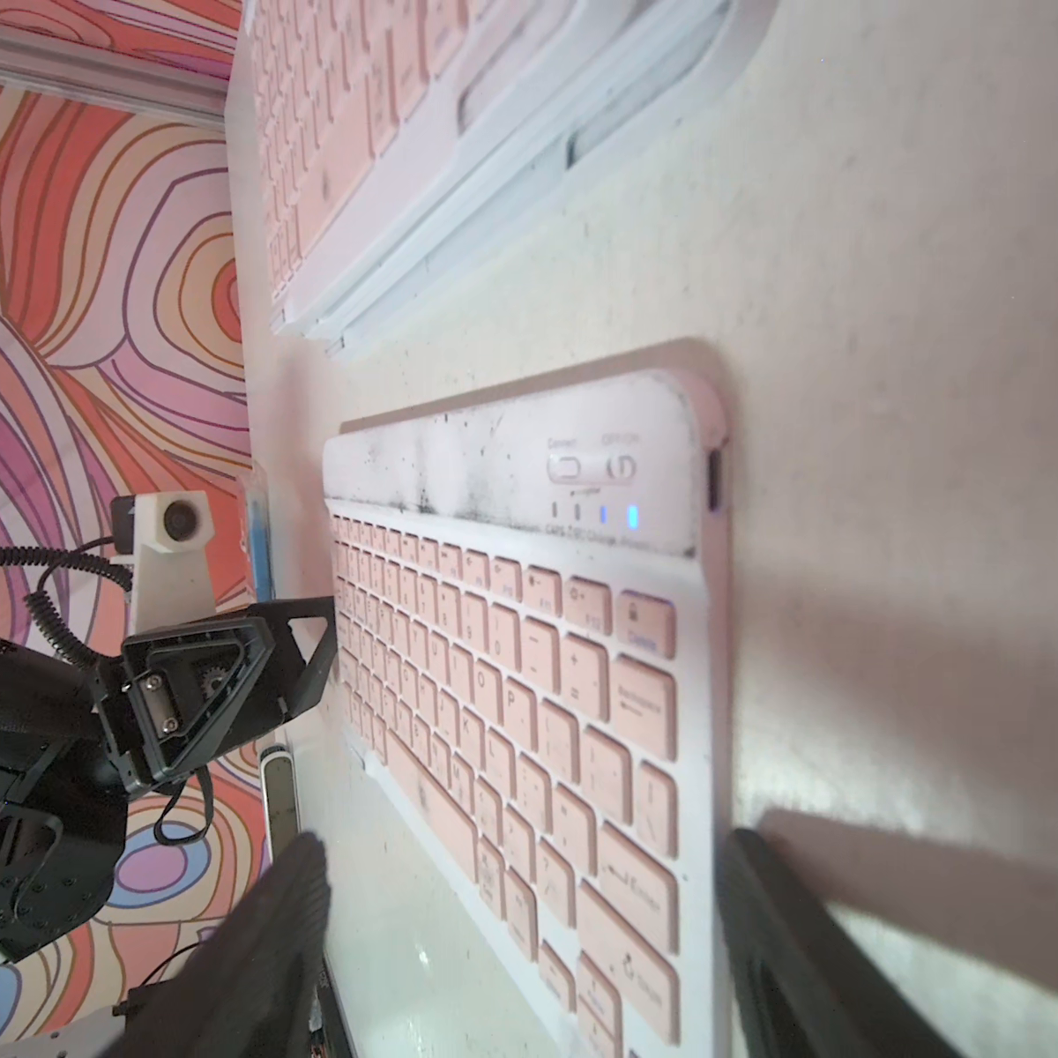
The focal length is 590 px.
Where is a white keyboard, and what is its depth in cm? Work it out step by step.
Location: (532, 534)
Edge pixels: (523, 397), (535, 1010)
Size in pixels = √((535 − 523)² + (1010 − 397)²) = 613 px
Actual size ≈ 15.3 cm
Distance = focal length × actual size ÷ size in pixels = 590 × 15.3 ÷ 613 = 14.7 cm
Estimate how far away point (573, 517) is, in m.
0.126
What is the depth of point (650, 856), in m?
0.115
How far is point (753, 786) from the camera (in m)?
0.097
